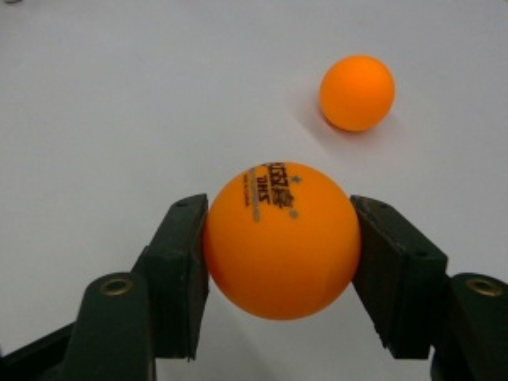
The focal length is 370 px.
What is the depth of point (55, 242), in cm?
15.8
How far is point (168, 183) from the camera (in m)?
0.179
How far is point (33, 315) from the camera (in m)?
0.143
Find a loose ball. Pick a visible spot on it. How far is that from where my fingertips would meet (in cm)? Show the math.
Where the fingertips would meet: pixel (277, 224), depth ≈ 11.2 cm
Loose ball: pixel (354, 93), depth ≈ 18.8 cm
Ahead = object depth - fingertip depth = 18.8 - 11.2 = 7.6 cm
Right of the fingertips ≈ 4.6 cm
Down from the fingertips ≈ -6.2 cm
Straight-line distance = √(ahead² + right² + down²) = √(7.6² + 4.6² + (-6.2)²) = 10.8 cm
